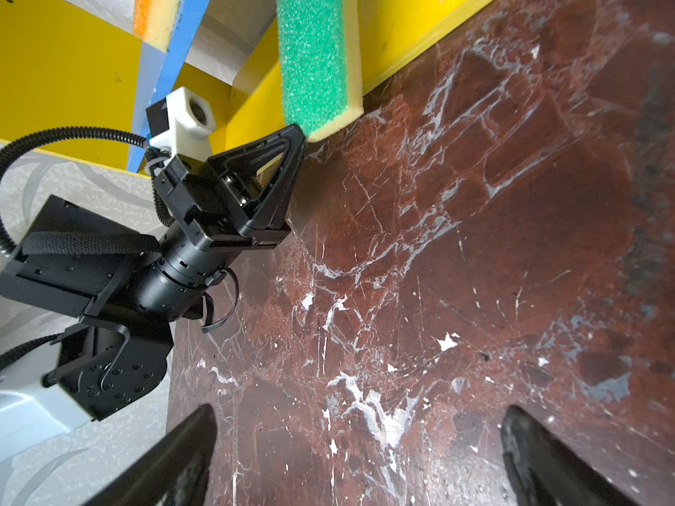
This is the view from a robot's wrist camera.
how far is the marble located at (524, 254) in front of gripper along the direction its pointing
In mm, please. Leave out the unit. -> 76
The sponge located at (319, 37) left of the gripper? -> yes
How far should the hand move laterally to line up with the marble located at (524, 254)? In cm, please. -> right 9.0
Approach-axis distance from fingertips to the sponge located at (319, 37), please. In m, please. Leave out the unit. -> 0.188
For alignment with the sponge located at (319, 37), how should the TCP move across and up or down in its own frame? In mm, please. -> left 29, up 127
